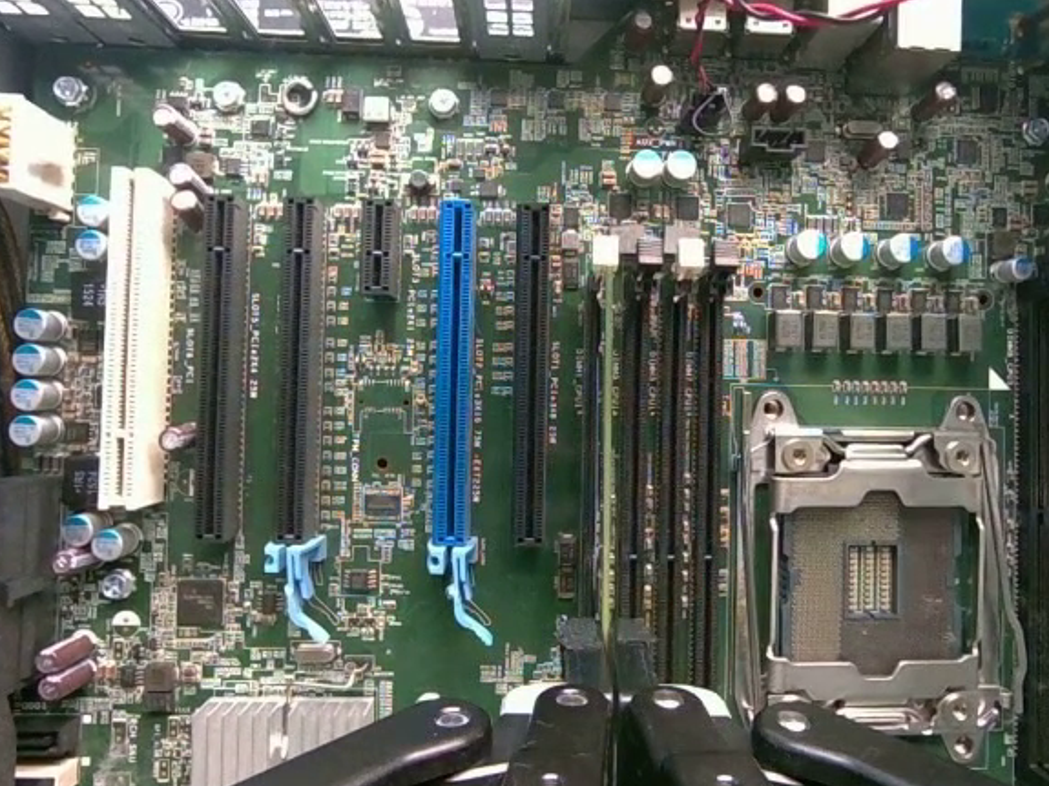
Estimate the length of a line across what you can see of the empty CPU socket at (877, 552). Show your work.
True size ≈ 7.6 cm
Edges: (870, 428), (887, 705)
Size in the image = √((887 − 870)² + (705 − 428)²) = 278 px
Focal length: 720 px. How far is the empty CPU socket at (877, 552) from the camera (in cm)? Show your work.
Distance = focal length × true size / size in the image = 720 × 7.6 / 278 = 19.7 cm
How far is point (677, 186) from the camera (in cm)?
20.1
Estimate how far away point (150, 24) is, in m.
0.18
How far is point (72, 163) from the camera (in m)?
0.19
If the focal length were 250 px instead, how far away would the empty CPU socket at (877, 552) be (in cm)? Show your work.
Distance = focal length × true size / size in the image = 250 × 7.6 / 278 = 6.8 cm
